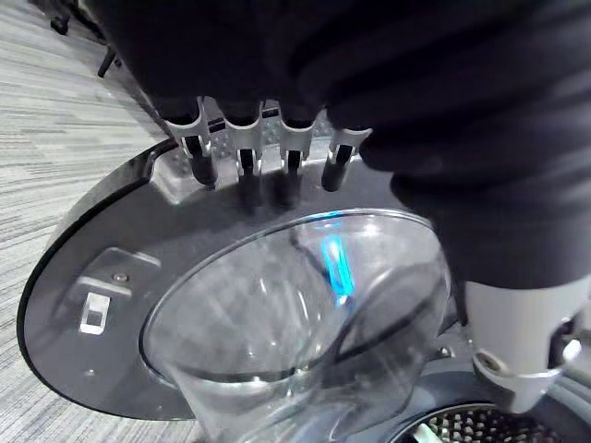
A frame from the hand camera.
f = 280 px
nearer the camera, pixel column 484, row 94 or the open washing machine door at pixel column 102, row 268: Pixel column 484, row 94.
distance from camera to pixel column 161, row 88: 3.0 inches.
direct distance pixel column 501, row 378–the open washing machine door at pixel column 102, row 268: 7.1 inches.
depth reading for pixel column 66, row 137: 32.2 inches.
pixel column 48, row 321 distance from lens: 6.5 inches.
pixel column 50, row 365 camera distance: 7.5 inches.
